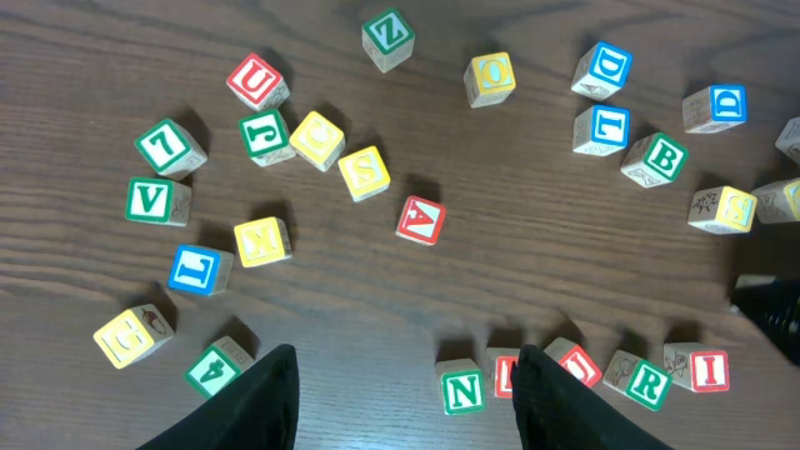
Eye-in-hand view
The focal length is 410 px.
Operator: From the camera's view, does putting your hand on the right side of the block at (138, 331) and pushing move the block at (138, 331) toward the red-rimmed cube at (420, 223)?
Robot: no
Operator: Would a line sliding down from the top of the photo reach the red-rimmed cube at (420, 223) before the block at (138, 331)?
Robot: yes
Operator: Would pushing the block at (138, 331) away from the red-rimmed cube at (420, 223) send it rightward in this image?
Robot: no
